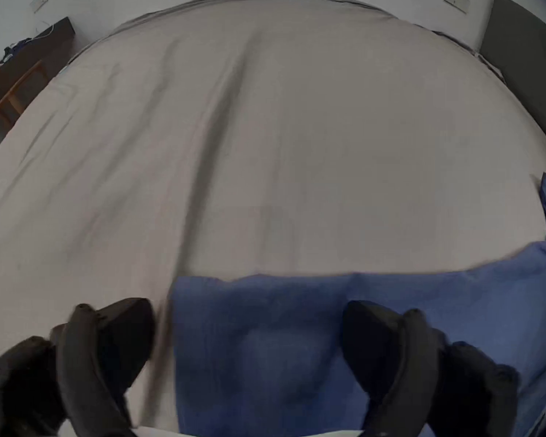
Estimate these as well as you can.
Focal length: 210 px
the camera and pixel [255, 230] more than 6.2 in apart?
no
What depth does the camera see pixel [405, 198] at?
Somewhere near 12 cm.
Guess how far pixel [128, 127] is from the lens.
15 cm or so.
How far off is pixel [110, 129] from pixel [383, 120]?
Roughly 26 cm in a straight line.
